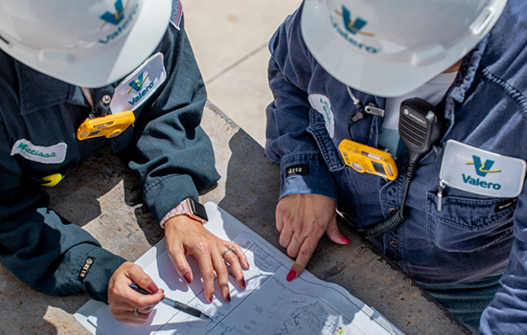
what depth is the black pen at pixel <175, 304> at 1.28 metres
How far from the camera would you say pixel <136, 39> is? 1.17 metres
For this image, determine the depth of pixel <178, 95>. 1.45 metres
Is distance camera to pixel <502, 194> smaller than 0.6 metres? No
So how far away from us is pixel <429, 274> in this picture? 1.40 metres
